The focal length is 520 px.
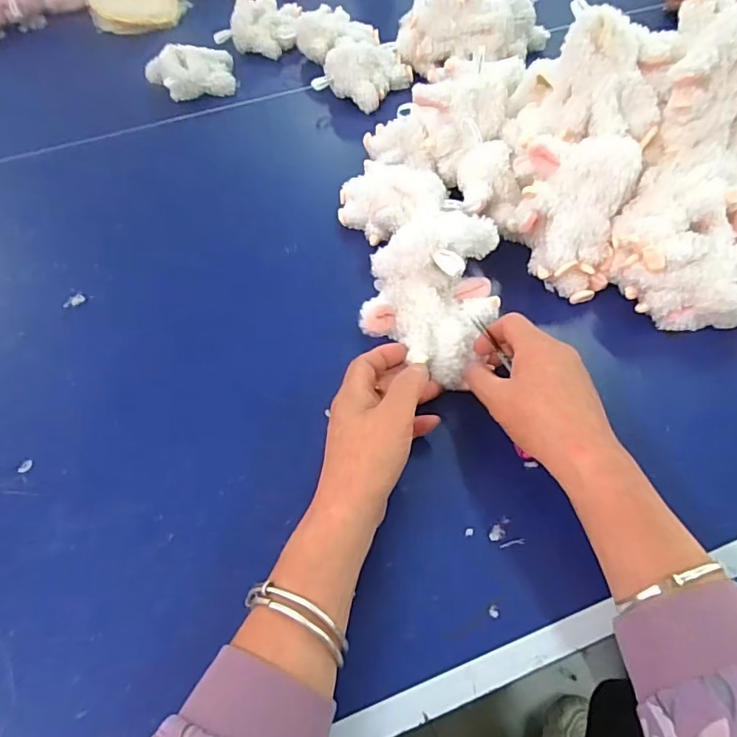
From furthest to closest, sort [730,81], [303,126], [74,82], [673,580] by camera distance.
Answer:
[74,82], [303,126], [730,81], [673,580]

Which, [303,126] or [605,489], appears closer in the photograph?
[605,489]

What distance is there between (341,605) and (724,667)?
0.203 m

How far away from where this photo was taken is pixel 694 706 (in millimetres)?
266

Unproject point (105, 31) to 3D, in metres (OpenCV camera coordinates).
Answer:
(-0.449, -0.577, 0.882)

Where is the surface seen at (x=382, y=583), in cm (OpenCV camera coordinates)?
(1.0, 15.2, 36.4)

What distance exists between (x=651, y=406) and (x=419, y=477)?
0.658 ft

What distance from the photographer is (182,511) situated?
39.8 centimetres

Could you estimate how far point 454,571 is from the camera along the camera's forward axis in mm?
360

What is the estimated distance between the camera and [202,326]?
494mm

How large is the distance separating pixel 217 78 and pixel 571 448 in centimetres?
70.8

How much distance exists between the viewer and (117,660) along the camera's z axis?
1.111 feet

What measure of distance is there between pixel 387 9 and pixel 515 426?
0.927 metres

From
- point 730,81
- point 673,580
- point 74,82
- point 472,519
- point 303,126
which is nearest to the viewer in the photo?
point 673,580

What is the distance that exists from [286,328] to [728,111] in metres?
0.437

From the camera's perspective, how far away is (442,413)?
1.400 feet

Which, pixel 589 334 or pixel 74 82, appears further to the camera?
pixel 74 82

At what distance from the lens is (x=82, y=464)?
42.7 centimetres

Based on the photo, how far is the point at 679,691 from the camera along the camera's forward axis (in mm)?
272

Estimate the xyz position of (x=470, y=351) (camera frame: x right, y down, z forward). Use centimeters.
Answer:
(8.4, -1.4, 42.6)

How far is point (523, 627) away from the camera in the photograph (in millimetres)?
334

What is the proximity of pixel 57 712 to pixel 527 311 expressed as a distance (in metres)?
0.479

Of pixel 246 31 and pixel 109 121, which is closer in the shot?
pixel 109 121
